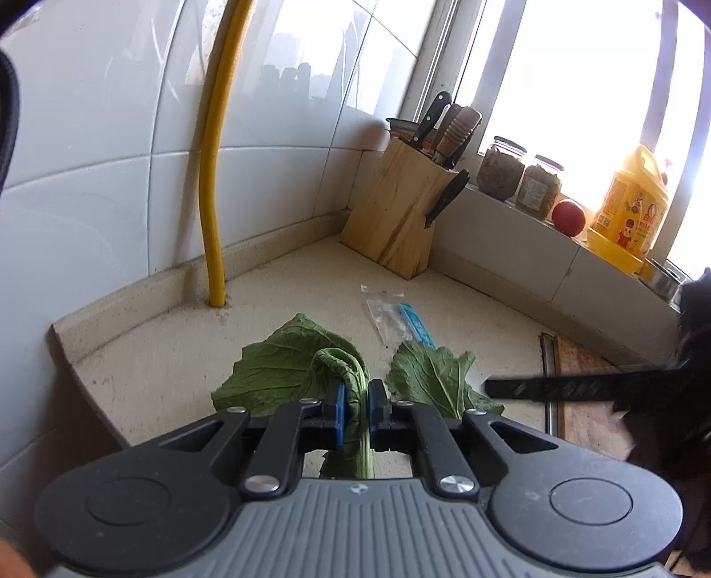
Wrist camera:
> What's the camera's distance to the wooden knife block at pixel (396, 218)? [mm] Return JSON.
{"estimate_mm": 529}
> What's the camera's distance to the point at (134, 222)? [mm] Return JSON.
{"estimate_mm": 257}
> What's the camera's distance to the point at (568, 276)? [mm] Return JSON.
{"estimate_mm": 528}
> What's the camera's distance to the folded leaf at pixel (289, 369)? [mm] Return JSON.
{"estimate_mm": 170}
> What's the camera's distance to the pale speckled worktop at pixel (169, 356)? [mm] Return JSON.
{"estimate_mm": 278}
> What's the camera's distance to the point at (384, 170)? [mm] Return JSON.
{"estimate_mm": 515}
